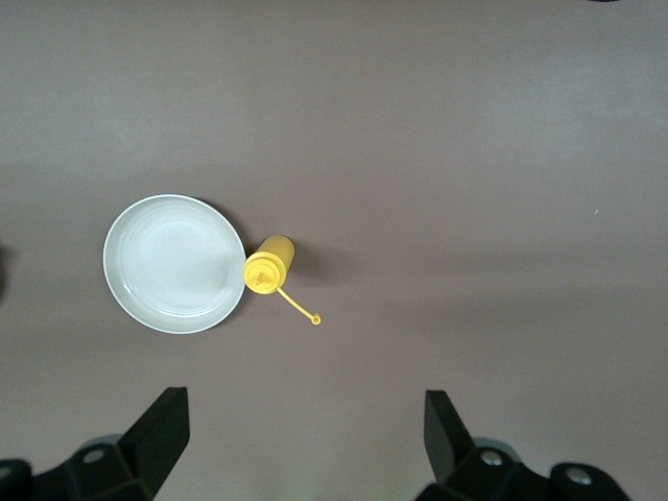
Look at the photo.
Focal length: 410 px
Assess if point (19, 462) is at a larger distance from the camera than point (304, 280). No.
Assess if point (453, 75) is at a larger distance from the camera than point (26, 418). No.
